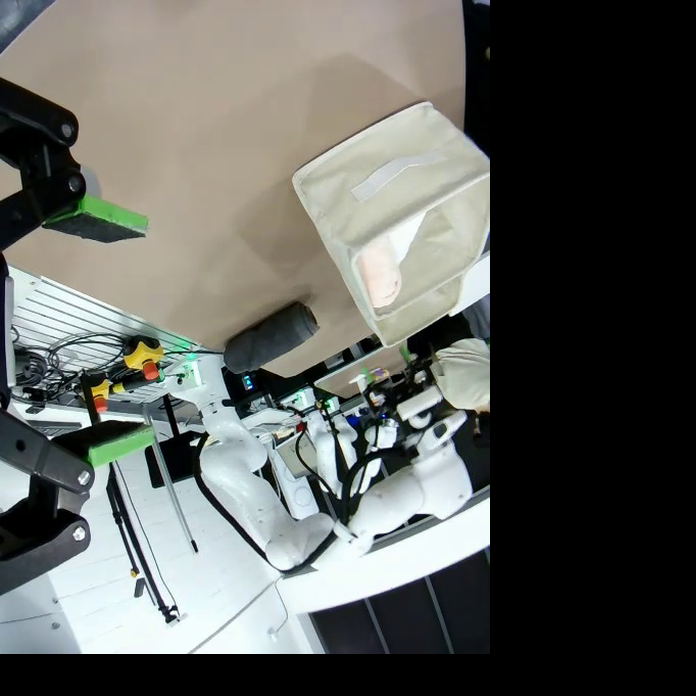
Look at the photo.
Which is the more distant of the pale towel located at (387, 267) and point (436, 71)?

the pale towel located at (387, 267)

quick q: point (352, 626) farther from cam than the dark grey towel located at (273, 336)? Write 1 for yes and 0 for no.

1

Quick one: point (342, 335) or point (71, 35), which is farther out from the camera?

point (342, 335)

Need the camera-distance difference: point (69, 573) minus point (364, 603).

-1509 mm

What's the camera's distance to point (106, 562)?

2158 mm

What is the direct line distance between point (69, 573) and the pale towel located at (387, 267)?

2536 mm

